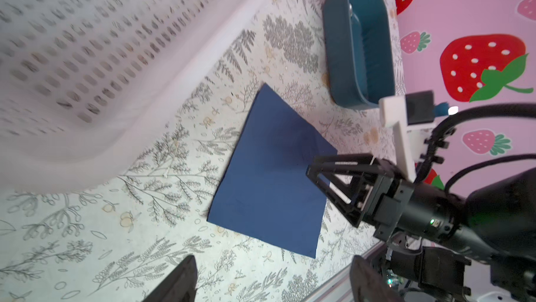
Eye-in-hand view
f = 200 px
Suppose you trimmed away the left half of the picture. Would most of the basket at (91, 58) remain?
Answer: no
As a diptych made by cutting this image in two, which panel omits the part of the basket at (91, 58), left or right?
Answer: right
